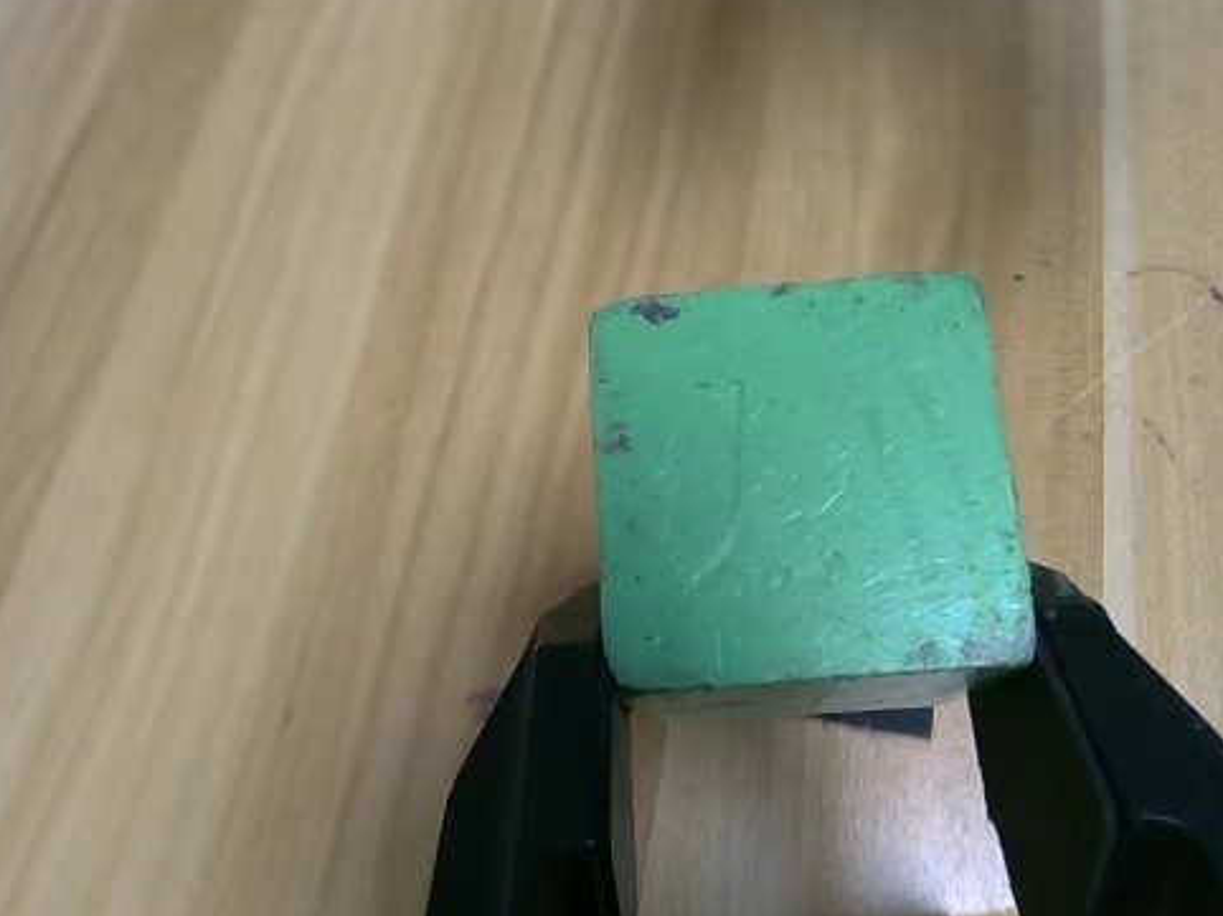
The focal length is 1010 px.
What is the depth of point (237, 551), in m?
0.21
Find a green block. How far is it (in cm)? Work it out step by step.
Pixel: (808, 518)
Edge pixels: (599, 515), (1012, 482)
Apparent size = √((1012 − 599)² + (515 − 482)²) = 414 px
Real size ≈ 4.2 cm
Depth = focal length × real size ÷ apparent size = 1010 × 4.2 ÷ 414 = 10.2 cm
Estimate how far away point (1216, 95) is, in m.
0.25
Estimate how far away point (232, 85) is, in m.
0.24
